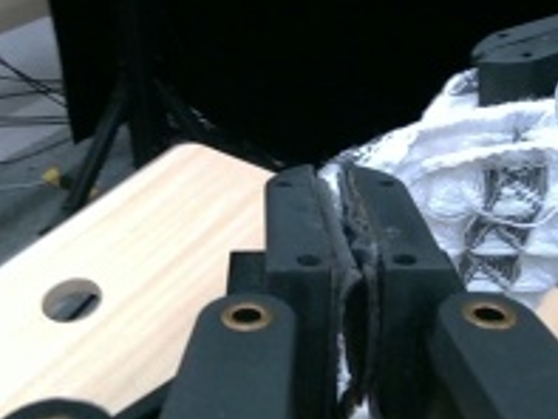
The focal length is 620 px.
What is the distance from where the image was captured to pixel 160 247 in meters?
0.576

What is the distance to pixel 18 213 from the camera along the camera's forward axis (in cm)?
155.9

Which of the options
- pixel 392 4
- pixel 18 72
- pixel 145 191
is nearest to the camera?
pixel 145 191

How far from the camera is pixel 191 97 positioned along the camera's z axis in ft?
5.071

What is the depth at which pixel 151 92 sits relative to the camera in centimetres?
150.7

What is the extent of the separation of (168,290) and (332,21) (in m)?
0.828

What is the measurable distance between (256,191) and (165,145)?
40.18 inches

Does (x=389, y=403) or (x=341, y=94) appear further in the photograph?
(x=341, y=94)

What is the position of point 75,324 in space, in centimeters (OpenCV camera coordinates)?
(-16.5, 9.3, 50.5)

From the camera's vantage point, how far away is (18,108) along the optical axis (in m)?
1.939

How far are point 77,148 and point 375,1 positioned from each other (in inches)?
40.37

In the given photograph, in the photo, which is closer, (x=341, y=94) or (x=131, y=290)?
(x=131, y=290)

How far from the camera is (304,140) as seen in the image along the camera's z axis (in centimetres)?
142.3

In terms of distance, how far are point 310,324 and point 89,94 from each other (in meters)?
1.542

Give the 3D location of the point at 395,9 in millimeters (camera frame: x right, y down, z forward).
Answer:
(216, -371, 1121)

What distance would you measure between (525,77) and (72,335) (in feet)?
1.414

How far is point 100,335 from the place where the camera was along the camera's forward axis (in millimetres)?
497

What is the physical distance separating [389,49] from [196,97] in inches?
21.83

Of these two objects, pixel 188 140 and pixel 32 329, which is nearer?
pixel 32 329

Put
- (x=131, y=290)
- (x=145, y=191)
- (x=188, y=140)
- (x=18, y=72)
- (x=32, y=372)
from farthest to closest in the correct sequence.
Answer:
(x=18, y=72) → (x=188, y=140) → (x=145, y=191) → (x=131, y=290) → (x=32, y=372)

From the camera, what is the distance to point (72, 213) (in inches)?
59.04

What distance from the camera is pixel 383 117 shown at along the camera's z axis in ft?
4.163

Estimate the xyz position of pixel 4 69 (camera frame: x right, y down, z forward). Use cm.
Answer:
(-95.3, -48.7, 210.4)
